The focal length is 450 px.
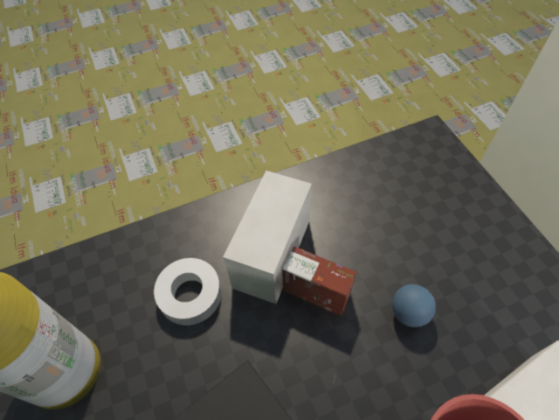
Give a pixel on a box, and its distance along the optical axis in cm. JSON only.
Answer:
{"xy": [317, 280], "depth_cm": 41.0}

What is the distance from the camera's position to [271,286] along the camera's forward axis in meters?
0.42

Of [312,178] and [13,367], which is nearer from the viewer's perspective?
[13,367]

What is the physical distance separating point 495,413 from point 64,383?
0.33 meters

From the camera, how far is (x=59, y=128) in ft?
4.86

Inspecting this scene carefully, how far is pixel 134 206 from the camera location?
51.25 inches

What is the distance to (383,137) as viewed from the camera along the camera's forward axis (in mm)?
571

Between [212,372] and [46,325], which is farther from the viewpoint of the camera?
[212,372]

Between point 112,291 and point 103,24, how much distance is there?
164.8cm

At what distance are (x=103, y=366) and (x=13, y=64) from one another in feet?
5.40

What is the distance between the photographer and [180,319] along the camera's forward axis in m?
0.43

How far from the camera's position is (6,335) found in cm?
29.0

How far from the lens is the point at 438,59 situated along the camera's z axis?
1.62m

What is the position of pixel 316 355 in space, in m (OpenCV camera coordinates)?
(0.035, 0.138, 0.423)

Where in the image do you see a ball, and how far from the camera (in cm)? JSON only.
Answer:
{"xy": [413, 305], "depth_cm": 40.8}

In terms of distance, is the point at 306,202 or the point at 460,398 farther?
the point at 306,202

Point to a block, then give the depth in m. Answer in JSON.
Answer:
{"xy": [268, 235], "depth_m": 0.414}

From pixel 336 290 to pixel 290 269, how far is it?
0.05 meters

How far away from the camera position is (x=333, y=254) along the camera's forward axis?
0.48 m

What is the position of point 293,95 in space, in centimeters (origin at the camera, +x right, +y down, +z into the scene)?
(5.0, -39.3, 154.0)
